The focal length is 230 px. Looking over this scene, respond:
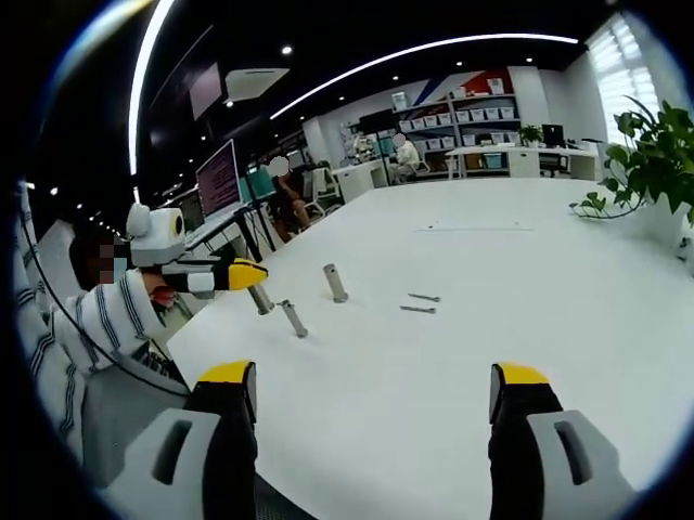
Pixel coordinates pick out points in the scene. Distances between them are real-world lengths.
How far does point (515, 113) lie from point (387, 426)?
547.8 cm

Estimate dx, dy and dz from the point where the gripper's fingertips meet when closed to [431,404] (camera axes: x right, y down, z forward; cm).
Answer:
(6.2, 7.3, 5.9)

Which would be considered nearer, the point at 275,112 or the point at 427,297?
the point at 427,297

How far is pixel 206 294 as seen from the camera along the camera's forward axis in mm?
218

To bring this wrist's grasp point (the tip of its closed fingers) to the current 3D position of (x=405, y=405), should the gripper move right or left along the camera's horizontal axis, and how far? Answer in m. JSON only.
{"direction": "right", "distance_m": 0.038}

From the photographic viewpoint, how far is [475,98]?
343.0cm

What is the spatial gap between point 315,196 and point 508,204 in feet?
7.857

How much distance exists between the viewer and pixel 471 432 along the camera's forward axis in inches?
5.67

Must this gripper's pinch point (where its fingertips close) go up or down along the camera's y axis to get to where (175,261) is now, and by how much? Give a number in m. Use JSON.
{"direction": "up", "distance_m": 0.066}

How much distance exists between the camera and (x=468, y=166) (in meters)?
4.311

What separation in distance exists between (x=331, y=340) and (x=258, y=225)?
1981 mm

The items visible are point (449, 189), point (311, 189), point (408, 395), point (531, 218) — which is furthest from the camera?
point (311, 189)

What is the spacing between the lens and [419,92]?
4226 mm

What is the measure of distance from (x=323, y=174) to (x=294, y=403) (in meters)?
3.589

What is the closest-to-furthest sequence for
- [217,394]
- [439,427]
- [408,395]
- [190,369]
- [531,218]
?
1. [217,394]
2. [439,427]
3. [408,395]
4. [190,369]
5. [531,218]

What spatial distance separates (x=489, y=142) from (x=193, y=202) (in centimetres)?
689.4

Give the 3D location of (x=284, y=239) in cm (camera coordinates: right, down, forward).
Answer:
(-84.4, -27.1, 238.7)

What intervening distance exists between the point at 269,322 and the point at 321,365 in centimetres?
16.4

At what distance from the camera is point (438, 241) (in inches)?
18.83

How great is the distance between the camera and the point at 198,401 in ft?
0.272

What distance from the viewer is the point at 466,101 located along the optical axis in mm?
3626

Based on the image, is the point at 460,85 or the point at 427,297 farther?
the point at 460,85

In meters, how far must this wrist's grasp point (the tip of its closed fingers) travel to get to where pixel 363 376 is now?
0.130

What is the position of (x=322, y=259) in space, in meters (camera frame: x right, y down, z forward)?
(-0.097, -0.013, 0.557)

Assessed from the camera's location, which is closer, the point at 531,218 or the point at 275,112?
the point at 531,218

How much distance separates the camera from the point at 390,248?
50.7 cm

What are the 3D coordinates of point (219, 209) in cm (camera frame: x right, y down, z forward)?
(-54.6, -21.2, 73.7)
